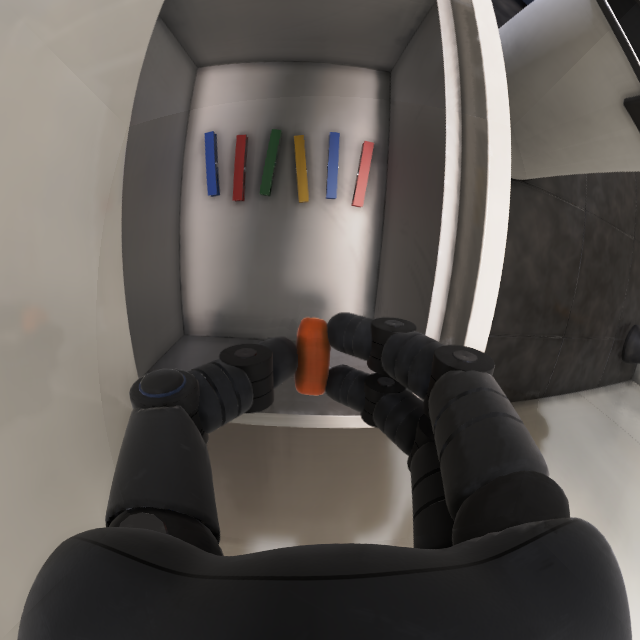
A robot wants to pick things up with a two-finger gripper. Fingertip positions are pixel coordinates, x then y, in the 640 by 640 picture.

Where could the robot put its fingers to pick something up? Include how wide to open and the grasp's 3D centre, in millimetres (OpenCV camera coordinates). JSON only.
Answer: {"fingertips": [[316, 165], [347, 167]], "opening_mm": 32, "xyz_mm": [12, -160, 267]}

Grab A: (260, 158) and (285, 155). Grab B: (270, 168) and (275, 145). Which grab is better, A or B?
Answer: A

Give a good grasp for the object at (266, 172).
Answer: [[255, 162], [286, 165]]

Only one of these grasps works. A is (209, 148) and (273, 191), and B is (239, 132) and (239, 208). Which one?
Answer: B

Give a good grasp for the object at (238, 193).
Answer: [[226, 169], [257, 168]]

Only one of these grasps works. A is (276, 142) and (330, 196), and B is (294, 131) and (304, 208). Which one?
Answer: B

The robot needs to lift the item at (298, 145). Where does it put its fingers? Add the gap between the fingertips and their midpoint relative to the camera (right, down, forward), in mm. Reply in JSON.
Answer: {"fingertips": [[285, 170], [316, 167]], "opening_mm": 33, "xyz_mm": [-20, -157, 267]}

